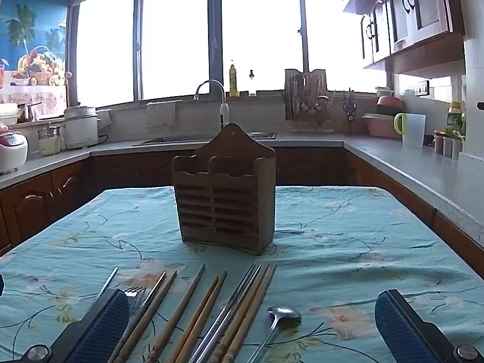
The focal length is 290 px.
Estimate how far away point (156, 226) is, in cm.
53.8
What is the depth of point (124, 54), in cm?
202.1
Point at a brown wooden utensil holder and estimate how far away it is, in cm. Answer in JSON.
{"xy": [225, 184], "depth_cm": 41.3}
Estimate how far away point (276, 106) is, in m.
1.892
